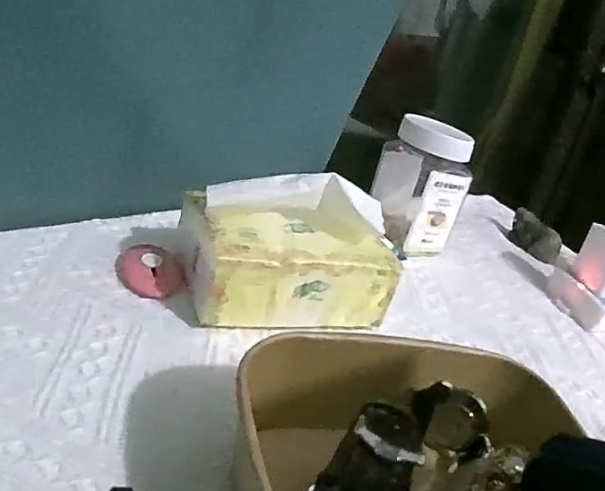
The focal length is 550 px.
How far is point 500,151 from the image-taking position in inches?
49.51

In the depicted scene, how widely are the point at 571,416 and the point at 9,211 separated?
0.362 m

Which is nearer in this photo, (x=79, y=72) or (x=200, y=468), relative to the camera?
(x=200, y=468)

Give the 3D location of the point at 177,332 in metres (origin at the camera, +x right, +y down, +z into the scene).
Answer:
(-0.069, 0.048, 0.298)

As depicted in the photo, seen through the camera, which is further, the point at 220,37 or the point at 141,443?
the point at 220,37

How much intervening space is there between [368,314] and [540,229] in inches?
13.65

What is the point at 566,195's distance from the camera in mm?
1109

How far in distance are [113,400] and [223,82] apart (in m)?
0.230

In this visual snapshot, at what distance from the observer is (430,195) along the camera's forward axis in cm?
45.2

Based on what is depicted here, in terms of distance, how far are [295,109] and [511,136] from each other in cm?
96.2

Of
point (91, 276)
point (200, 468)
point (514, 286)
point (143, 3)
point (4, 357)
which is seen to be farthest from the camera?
point (514, 286)

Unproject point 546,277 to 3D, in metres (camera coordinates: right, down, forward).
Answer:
(0.261, 0.023, 0.550)

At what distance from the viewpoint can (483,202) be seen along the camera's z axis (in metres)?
0.712

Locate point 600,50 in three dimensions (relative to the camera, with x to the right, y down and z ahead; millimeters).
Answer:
(606, -421, 956)

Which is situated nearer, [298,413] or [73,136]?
[298,413]

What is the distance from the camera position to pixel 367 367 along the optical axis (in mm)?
244

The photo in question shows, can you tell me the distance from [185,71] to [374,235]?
0.161 metres

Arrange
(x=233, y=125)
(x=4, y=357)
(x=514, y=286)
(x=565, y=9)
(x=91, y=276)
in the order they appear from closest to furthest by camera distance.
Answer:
(x=4, y=357)
(x=91, y=276)
(x=233, y=125)
(x=514, y=286)
(x=565, y=9)

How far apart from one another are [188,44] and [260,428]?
0.788 ft

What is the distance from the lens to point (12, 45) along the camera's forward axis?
272 mm

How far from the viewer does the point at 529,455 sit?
0.808ft

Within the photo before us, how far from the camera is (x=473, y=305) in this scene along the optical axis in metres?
0.436

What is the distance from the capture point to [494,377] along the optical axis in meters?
0.265
